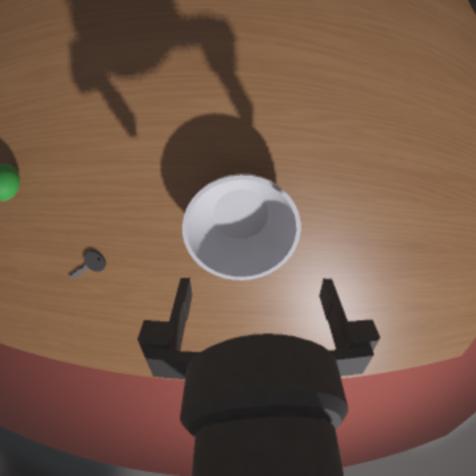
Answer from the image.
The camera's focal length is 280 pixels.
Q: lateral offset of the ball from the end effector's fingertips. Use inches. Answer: 8.3 left
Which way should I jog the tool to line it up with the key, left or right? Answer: left
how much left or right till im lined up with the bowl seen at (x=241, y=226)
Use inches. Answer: 0.4 left
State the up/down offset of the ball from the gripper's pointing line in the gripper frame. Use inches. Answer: 2.5 up
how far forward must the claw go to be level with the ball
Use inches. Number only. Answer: 1.8
